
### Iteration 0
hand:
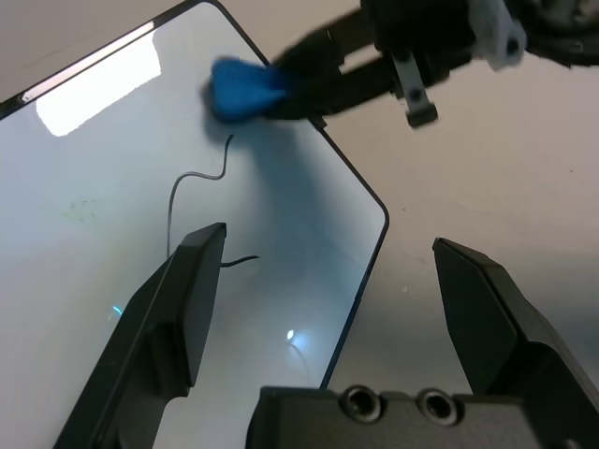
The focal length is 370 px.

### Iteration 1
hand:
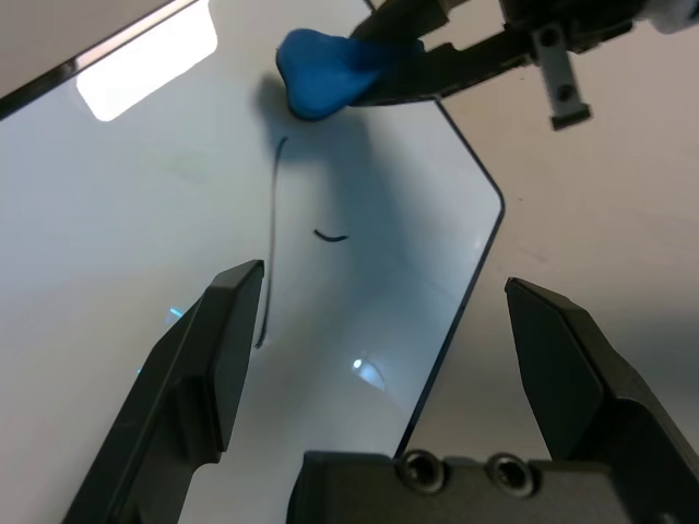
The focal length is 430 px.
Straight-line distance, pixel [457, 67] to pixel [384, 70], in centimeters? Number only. 3.9
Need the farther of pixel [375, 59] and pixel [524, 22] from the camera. pixel [375, 59]
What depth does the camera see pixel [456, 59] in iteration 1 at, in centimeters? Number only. 18.3
